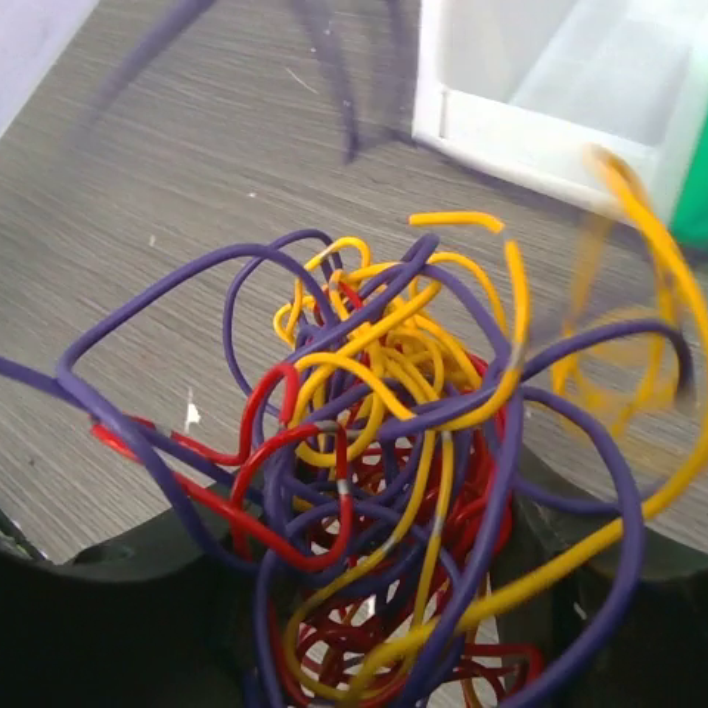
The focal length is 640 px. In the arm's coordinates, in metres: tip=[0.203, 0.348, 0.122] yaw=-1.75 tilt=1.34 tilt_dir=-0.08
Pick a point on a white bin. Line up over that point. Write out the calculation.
White bin: pixel (549, 74)
Spot straight below the gripper: (510, 525)
Offset right in the image ≈ 0.037 m
Offset up in the image ≈ 0.210 m
Image right, in the arm's axes = (cos(yaw), sin(yaw)) = (cos(-1.75), sin(-1.75)) = (-0.178, -0.984)
Image up, in the arm's axes = (-sin(yaw), cos(yaw)) = (0.984, -0.178)
Move = offset right · image right + offset up · image up = 0.037 · (-0.178, -0.984) + 0.210 · (0.984, -0.178) = (0.200, -0.074) m
Target = tip + move = (0.203, 0.348) + (0.200, -0.074) = (0.403, 0.274) m
Length of the move = √(0.200² + (-0.074)²) = 0.213 m
Lined up before moving (within 0.02 m)? 0.213 ≥ 0.02, so no
